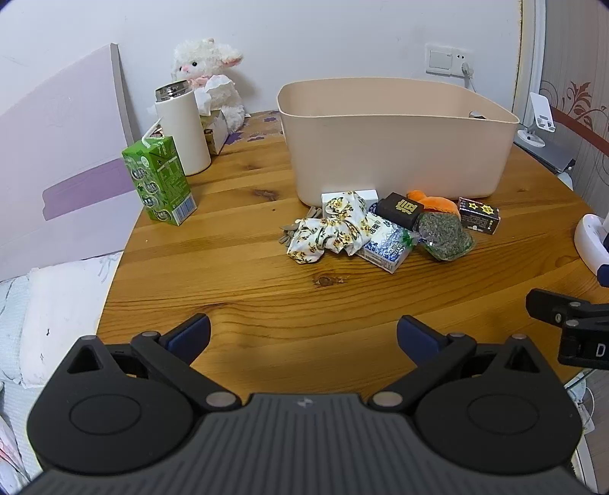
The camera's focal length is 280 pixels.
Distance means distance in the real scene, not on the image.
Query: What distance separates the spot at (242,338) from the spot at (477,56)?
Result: ~958 millimeters
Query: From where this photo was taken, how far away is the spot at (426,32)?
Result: ~553 millimeters
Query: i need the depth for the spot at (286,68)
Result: ~601 millimeters
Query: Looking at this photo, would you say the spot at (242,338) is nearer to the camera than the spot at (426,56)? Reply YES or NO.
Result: YES
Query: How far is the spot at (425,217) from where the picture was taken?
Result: ~265 millimeters
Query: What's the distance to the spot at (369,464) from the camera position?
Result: ~39 millimeters
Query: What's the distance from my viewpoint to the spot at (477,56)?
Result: ~599 millimeters
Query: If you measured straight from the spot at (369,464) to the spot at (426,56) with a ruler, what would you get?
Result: ~869 millimeters
